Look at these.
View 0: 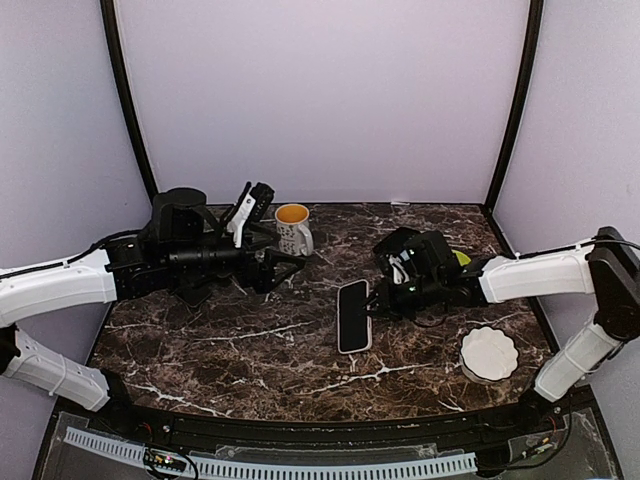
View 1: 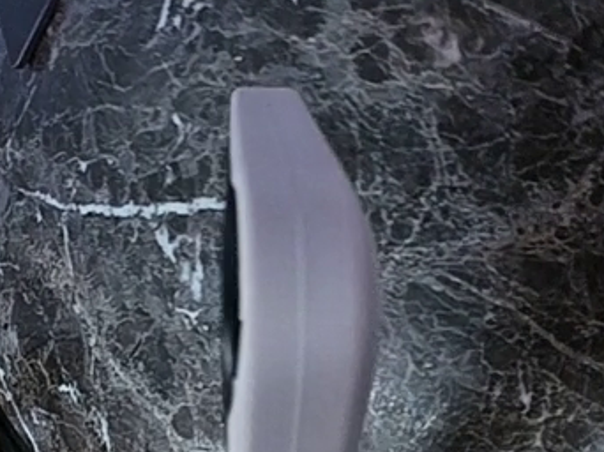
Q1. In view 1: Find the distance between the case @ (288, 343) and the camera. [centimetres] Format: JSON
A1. {"answer_cm": 5.0}

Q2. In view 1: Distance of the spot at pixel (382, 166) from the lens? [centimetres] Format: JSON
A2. {"answer_cm": 19.0}

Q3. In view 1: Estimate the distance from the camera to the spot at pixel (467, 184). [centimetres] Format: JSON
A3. {"answer_cm": 16.9}

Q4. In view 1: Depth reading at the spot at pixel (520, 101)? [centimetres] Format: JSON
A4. {"answer_cm": 15.8}

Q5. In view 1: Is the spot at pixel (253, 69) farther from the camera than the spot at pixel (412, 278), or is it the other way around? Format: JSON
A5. {"answer": "spot at pixel (253, 69)"}

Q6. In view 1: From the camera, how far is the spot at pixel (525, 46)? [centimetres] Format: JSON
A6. {"answer_cm": 15.7}

